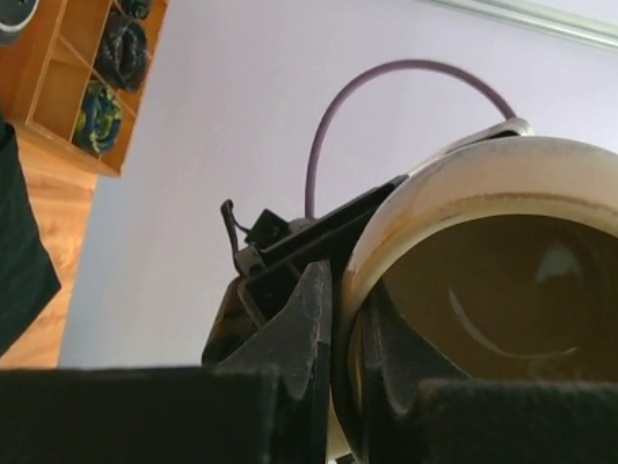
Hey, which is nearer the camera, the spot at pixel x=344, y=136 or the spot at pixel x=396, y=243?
spot at pixel x=396, y=243
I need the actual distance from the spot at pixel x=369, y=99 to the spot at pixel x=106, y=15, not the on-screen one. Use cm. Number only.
41.9
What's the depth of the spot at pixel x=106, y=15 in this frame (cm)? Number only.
57.4
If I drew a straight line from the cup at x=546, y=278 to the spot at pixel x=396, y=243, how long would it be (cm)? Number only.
7.0
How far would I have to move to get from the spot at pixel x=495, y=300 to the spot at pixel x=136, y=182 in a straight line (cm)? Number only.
76.8
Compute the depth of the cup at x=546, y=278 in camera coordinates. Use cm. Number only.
15.2
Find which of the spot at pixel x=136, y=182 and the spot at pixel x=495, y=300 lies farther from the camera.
spot at pixel x=136, y=182
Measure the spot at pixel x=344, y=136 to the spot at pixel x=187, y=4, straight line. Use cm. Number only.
32.4
